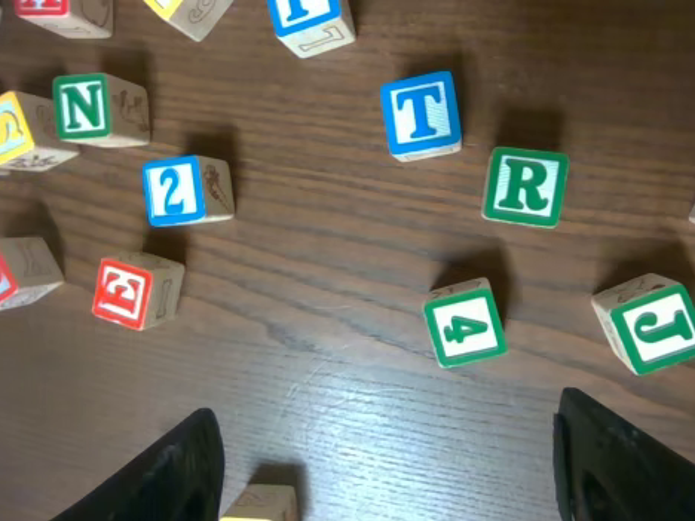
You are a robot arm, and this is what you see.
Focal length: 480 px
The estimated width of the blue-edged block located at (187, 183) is 4.0 centimeters.
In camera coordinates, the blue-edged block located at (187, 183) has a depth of 22.2 centimeters.
